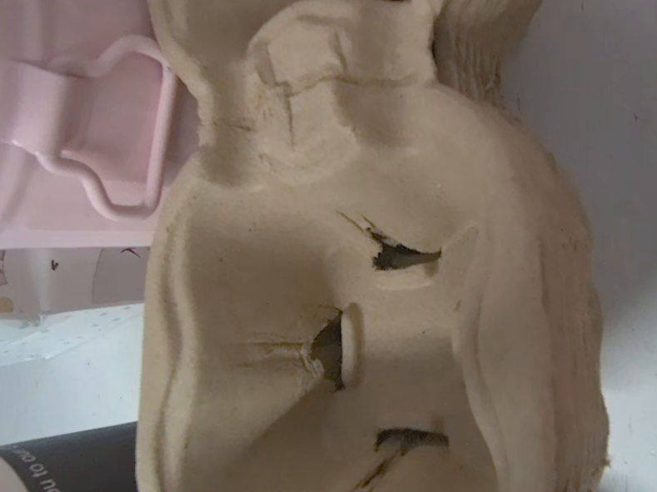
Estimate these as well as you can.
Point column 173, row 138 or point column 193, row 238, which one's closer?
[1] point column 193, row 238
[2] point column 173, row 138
1
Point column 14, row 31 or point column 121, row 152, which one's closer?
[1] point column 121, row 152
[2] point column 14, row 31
2
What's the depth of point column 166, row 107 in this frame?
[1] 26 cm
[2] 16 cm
2
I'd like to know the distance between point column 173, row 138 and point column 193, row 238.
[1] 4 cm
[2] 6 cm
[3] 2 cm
1
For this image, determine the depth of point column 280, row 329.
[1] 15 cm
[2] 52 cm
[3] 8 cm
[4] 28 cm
1
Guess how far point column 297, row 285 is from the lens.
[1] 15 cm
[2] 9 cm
1
